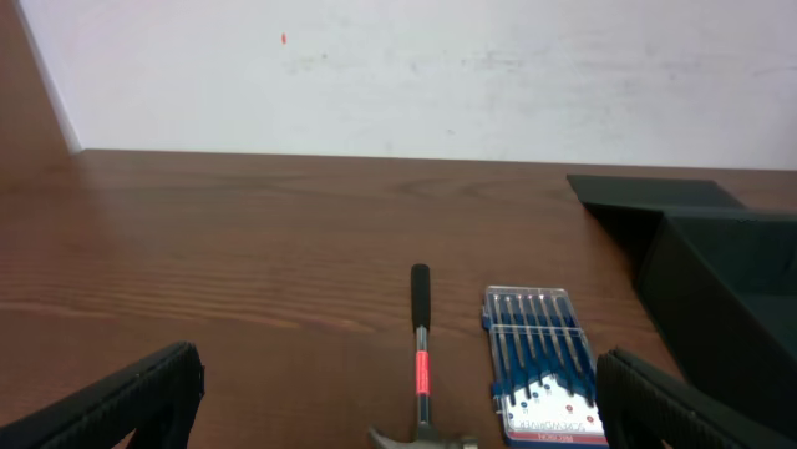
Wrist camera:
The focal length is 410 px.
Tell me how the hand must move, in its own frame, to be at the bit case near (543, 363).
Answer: Right by 102 mm, down by 143 mm and forward by 144 mm
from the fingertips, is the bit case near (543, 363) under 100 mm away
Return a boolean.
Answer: False
